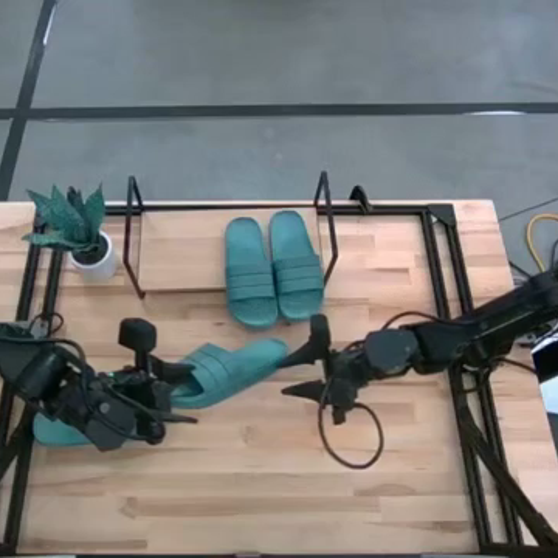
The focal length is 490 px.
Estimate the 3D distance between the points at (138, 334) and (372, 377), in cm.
37.6
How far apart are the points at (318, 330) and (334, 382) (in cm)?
8.2
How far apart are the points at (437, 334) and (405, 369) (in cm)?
7.5
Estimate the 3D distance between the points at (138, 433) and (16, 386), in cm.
20.9
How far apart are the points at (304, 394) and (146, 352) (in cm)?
29.3
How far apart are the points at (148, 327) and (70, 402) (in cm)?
14.4
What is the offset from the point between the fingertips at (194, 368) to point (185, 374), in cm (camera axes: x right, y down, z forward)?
-1.3, 0.6, -1.9
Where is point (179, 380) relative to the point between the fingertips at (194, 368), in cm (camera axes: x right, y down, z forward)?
-2.2, 1.4, -2.7
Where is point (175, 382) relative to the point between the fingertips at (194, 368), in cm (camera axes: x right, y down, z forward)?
-2.6, 1.6, -3.1
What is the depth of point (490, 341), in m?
0.879
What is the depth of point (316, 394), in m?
0.815
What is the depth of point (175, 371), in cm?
74.5
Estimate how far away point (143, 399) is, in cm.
65.8
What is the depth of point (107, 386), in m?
0.673
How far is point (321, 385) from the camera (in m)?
0.848
